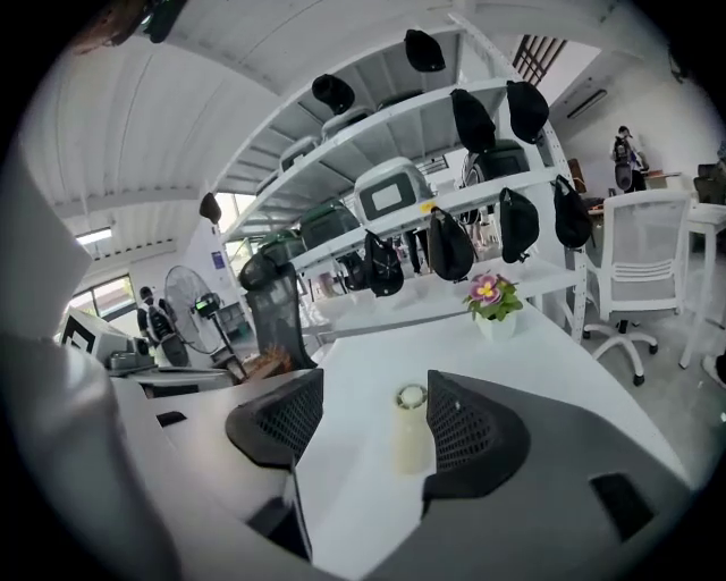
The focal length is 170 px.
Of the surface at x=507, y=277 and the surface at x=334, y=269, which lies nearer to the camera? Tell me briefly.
The surface at x=507, y=277, I think.

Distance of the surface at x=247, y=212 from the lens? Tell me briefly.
Somewhere near 85.7 centimetres.

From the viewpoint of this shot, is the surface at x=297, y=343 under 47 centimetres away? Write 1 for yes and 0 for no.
0

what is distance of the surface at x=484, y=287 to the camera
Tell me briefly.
The camera is 30.5 centimetres from the surface at x=484, y=287.

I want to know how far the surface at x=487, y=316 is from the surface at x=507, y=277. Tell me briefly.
Approximately 56.0 centimetres.

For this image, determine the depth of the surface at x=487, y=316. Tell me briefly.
29.8 centimetres.

